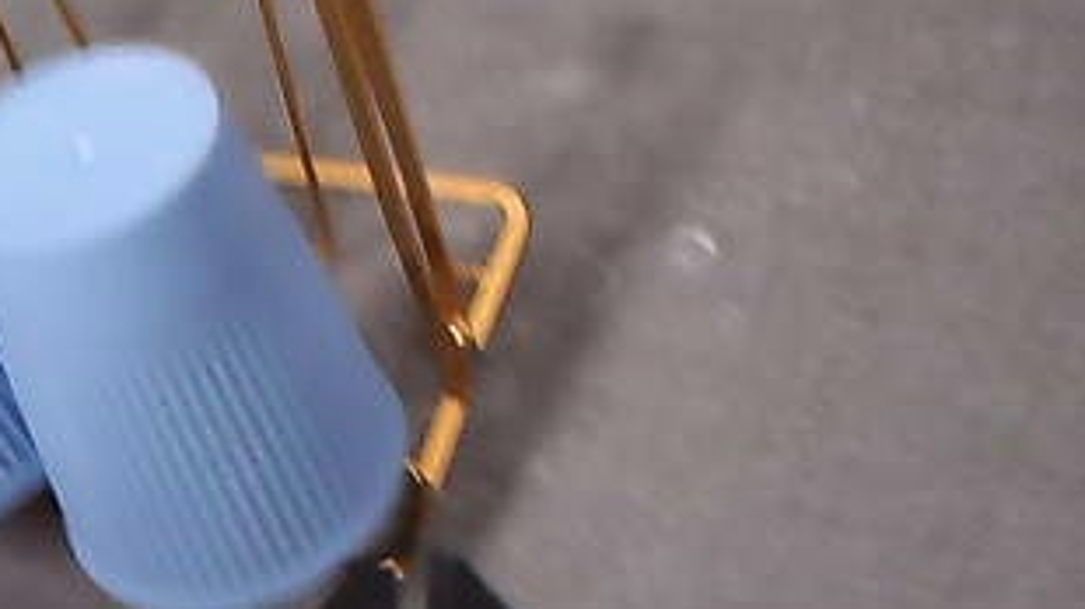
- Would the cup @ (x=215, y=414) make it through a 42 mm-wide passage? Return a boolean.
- false
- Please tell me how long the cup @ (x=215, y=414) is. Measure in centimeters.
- 11.9 cm
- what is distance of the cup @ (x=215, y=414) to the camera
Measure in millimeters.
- 304 mm
